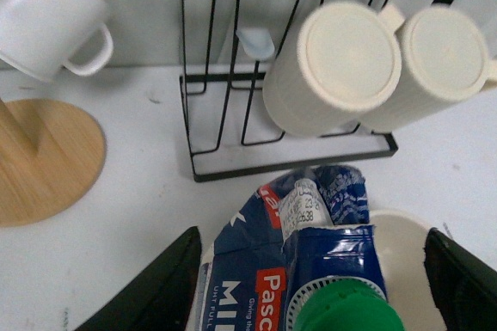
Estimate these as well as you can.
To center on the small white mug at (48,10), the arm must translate left.
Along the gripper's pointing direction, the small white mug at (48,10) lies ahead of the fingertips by 138 mm.
